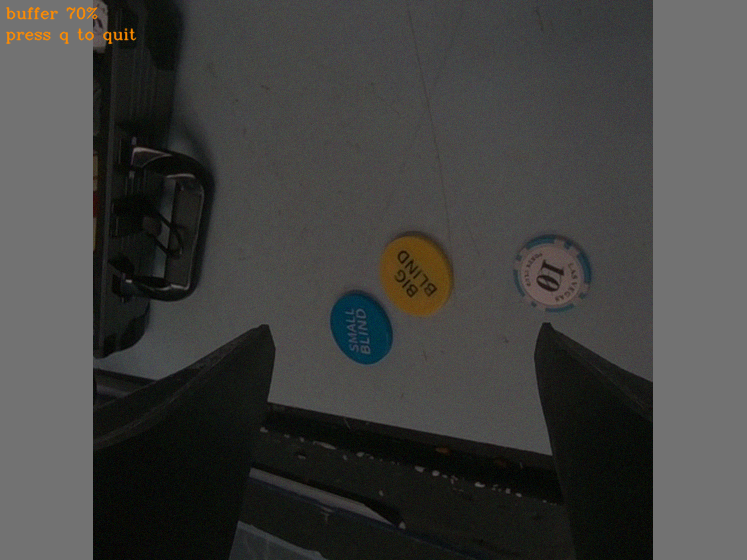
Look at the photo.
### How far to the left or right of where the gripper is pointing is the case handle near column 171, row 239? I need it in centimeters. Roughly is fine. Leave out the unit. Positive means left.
19

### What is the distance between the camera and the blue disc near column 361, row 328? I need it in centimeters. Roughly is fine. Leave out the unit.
34

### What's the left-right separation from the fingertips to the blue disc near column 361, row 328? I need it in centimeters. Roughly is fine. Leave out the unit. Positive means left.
3

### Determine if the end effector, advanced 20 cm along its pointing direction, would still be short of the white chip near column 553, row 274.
No

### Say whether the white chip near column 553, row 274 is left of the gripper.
No

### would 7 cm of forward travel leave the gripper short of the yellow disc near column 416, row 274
Yes

